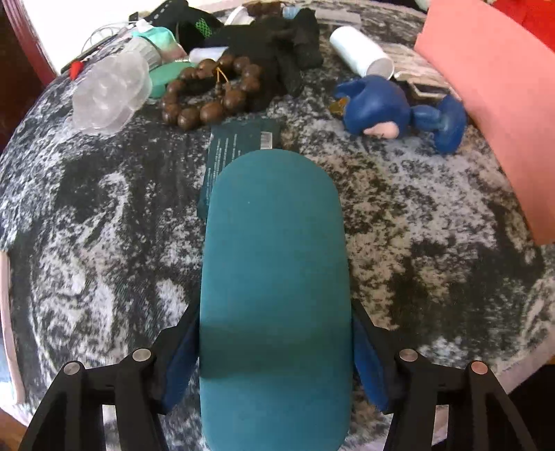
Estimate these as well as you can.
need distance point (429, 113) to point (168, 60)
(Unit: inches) It's about 11.2 in.
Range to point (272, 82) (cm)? Close to 18.5 cm.
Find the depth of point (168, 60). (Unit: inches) Looks like 8.4 in.
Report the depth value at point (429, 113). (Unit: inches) Somewhere near 5.2 in.
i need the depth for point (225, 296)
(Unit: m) Point (225, 296) sits about 0.091 m away.
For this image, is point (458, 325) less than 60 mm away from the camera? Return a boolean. false
